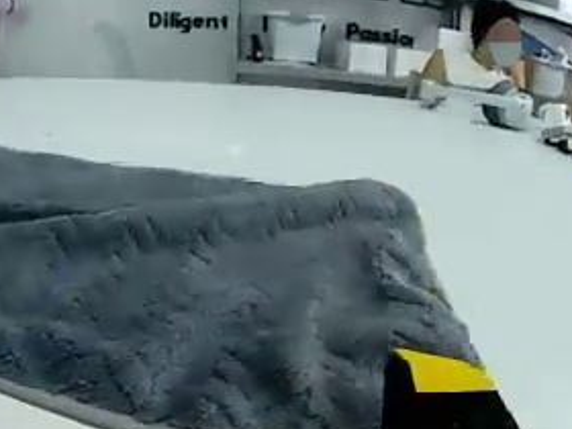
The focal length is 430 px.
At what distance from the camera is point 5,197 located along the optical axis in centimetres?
30.9

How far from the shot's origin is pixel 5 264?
23.2cm

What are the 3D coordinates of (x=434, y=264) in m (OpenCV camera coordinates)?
(0.120, 0.042, 0.333)

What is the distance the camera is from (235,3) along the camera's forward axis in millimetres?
1971

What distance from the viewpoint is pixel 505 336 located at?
0.826ft

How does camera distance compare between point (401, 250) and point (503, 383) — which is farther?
point (401, 250)

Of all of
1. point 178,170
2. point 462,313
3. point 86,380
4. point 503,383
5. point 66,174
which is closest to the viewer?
point 86,380

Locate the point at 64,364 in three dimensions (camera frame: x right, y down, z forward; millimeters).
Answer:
(-96, 73, 172)

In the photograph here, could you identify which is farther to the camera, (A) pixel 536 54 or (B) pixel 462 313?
(A) pixel 536 54

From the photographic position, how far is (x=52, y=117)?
2.063ft

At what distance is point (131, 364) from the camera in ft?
0.61

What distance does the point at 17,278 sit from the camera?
225mm

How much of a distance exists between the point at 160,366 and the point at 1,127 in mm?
560

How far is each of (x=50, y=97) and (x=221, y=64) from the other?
1.99 meters

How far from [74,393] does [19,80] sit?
44.71 inches

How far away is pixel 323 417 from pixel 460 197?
1.208ft

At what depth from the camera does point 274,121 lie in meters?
0.74

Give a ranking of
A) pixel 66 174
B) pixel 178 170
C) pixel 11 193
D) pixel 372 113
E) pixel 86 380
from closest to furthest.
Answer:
pixel 86 380, pixel 11 193, pixel 66 174, pixel 178 170, pixel 372 113

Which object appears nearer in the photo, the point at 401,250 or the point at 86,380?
the point at 86,380

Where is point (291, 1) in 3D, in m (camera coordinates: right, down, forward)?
(0.082, -1.327, 2.495)

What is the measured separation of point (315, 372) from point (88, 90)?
901mm

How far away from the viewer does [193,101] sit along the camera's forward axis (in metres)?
0.84

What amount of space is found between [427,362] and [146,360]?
5.43 inches
